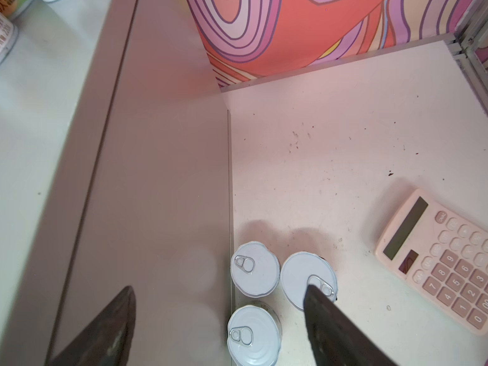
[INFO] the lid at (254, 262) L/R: right
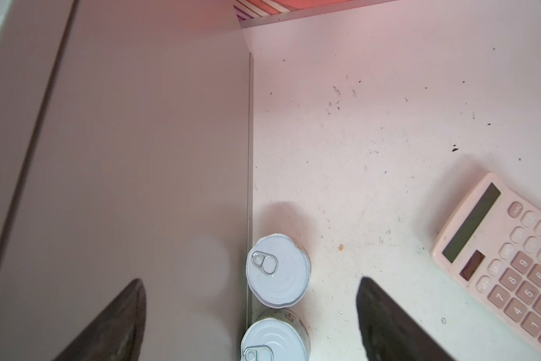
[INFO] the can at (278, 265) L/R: right
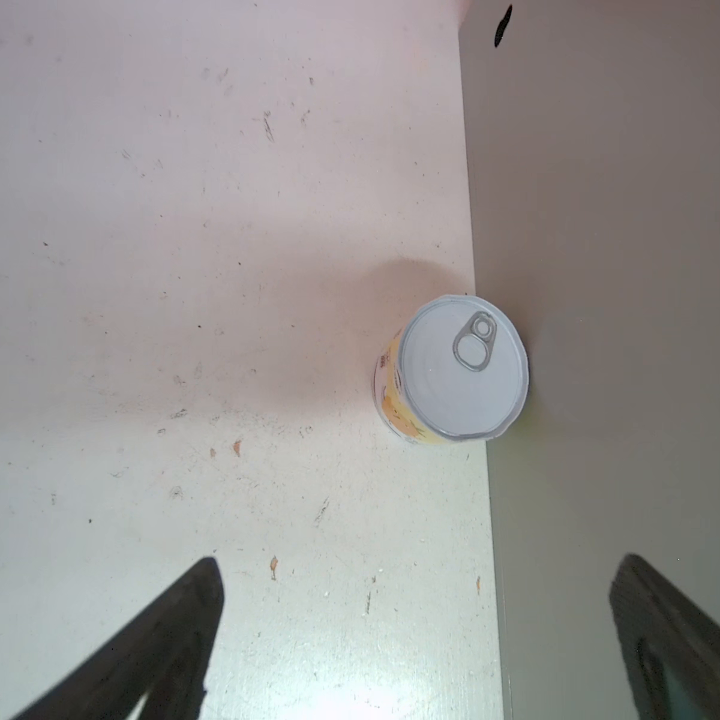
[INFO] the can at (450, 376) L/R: right
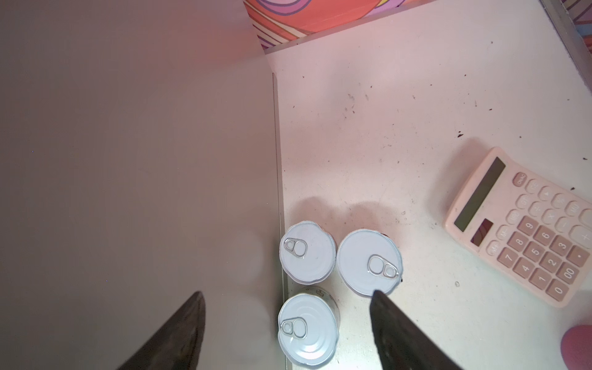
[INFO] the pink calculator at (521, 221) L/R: right
